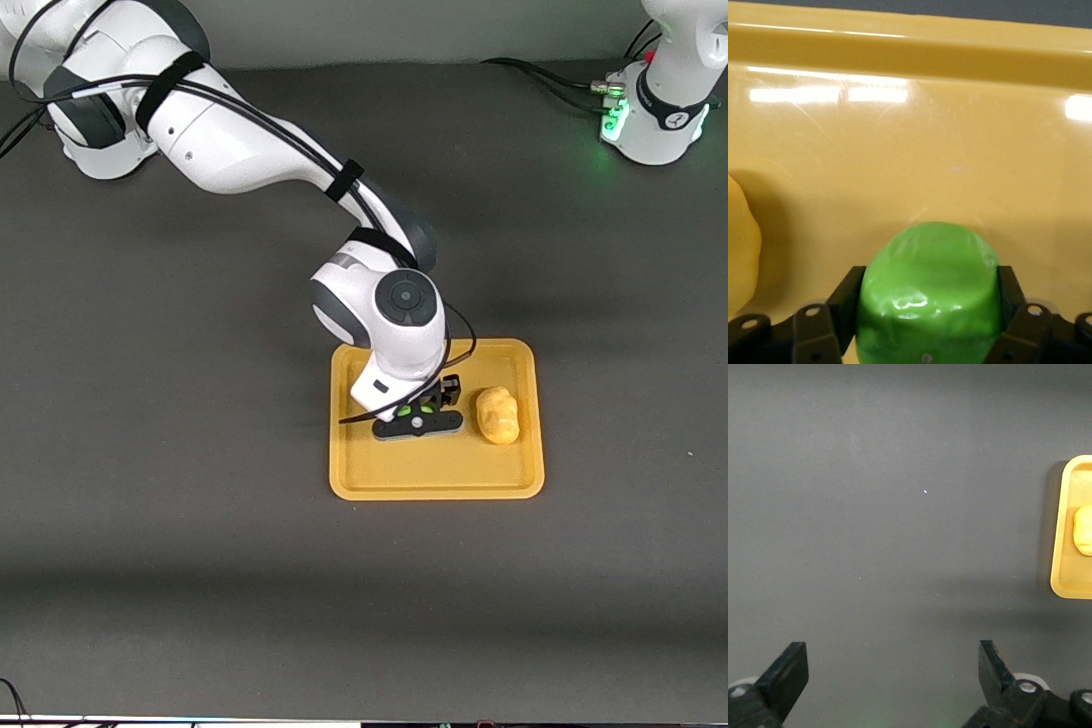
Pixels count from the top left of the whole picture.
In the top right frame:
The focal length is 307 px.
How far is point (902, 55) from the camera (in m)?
0.169
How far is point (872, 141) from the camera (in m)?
0.185
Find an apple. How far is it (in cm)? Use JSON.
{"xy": [928, 293], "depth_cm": 12.0}
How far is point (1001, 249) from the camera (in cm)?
18.8
